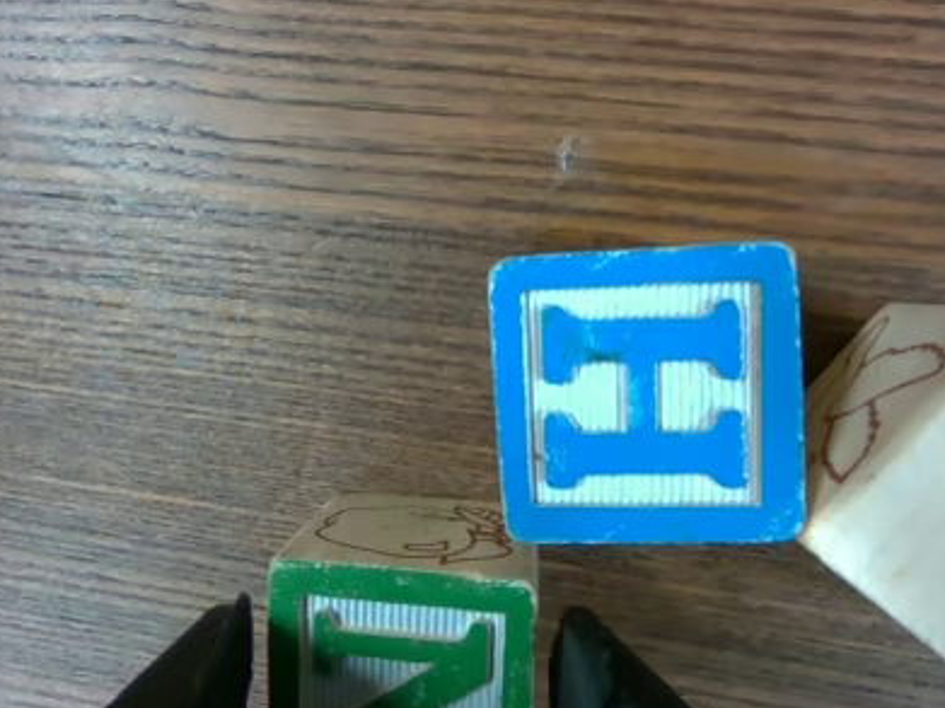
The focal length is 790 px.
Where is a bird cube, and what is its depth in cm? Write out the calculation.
Location: (404, 576)
Opposite edges: (269, 643), (532, 643)
Size in the image = 532 - 269 = 263 px
Physical size ≈ 2.7 cm
Distance from the camera = focal length × physical size / size in the image = 790 × 2.7 / 263 = 8.1 cm
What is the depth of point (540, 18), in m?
0.106
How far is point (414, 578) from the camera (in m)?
0.080
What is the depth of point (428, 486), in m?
0.115
